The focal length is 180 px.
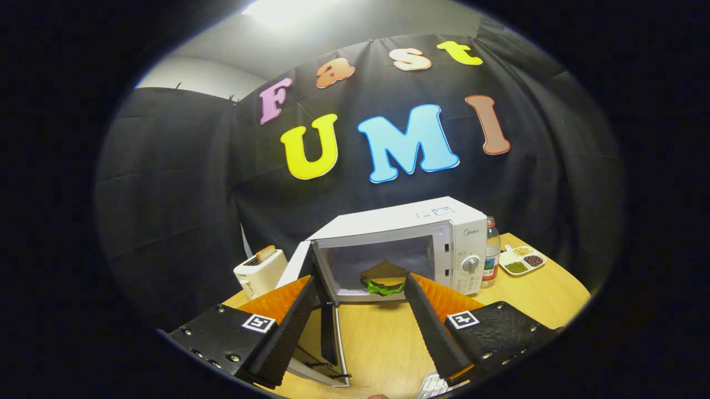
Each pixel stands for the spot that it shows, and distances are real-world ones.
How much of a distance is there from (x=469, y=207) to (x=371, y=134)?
1.624 ft

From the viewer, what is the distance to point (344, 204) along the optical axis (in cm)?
75.3

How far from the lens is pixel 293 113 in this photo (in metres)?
0.79

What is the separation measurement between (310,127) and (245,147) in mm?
478

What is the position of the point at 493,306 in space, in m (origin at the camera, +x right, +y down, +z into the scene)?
(0.073, 0.063, 0.063)

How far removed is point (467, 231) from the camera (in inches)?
11.39

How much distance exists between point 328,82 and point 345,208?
74.9cm

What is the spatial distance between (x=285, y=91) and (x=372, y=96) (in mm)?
570

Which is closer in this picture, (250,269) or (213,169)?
(250,269)

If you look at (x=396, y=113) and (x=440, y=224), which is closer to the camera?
(x=440, y=224)

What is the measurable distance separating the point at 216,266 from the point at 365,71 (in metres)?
1.36

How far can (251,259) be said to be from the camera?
1.632ft

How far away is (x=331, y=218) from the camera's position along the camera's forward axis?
78.0 cm

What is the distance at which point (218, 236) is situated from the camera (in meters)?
0.75

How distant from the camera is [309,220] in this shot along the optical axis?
2.664ft

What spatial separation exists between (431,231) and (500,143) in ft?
1.86

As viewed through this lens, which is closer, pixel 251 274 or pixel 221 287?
pixel 251 274

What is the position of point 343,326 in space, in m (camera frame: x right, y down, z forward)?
(-0.040, 0.319, 0.334)

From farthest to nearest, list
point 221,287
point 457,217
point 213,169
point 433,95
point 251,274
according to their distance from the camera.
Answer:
point 213,169, point 221,287, point 433,95, point 251,274, point 457,217

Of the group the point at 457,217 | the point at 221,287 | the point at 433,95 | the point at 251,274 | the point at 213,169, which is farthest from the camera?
the point at 213,169

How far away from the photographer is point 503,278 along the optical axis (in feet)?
1.08

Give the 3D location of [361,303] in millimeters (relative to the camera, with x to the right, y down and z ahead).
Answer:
(5, 289, 411)

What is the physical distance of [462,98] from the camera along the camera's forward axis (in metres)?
0.53
